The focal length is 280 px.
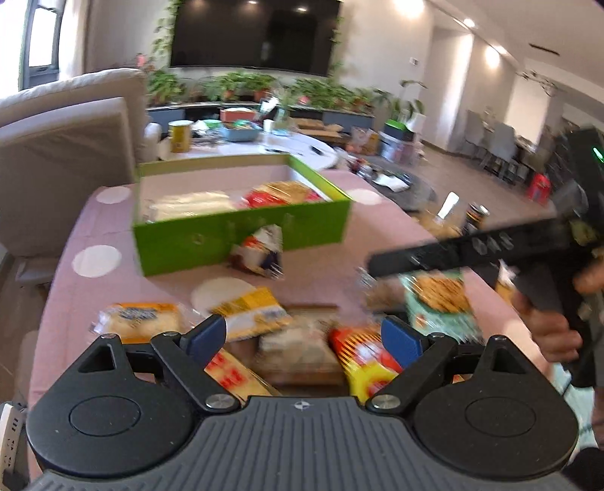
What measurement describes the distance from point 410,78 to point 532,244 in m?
3.76

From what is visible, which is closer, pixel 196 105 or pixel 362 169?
pixel 362 169

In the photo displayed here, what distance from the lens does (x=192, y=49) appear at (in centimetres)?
183.1

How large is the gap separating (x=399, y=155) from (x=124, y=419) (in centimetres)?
305.5

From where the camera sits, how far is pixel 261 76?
85.82 inches

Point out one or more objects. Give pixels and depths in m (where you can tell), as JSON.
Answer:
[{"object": "red-and-yellow packet", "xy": [279, 195], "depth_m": 0.365}, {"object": "pale packet", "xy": [196, 202], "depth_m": 0.327}, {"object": "pink dotted tablecloth", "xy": [76, 295], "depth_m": 0.241}, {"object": "grey sofa", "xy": [64, 151]}, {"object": "green box", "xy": [242, 234], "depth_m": 0.318}]

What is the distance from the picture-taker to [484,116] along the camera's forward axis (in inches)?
144.19

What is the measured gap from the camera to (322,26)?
6.944ft

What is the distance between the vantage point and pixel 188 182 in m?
0.44

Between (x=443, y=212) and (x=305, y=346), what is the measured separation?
534mm

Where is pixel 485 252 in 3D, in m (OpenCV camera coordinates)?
(0.094, 0.000, 0.123)

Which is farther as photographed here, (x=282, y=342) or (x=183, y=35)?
(x=183, y=35)

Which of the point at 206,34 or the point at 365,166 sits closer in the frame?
the point at 365,166

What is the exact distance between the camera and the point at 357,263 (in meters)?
0.37

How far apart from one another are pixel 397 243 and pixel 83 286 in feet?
1.43

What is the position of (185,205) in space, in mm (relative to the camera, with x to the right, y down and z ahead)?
(-139, -57, 316)

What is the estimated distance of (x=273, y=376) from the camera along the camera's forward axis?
0.21 m

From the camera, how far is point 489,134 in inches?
136.75
